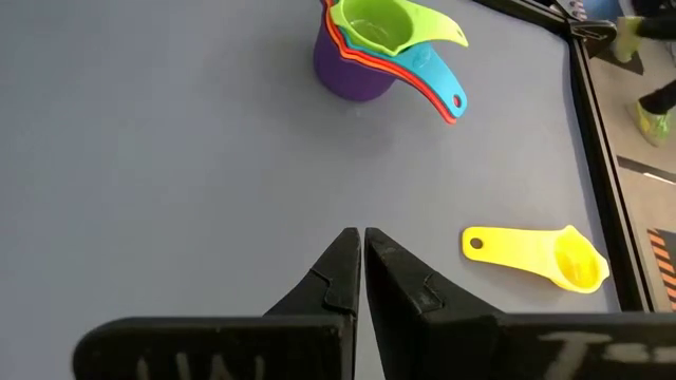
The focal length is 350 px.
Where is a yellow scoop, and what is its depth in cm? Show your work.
Position in the image: (555, 253)
Edges: (472, 226), (608, 270)
Apparent span = √((608 − 472)² + (270 − 226)²) = 143 px
True span ≈ 12.8 cm
Distance from the camera = focal length × true span ÷ apparent span = 350 × 12.8 ÷ 143 = 31.3 cm
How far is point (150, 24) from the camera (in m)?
0.282
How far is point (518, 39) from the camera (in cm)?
43.7
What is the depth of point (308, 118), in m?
0.294
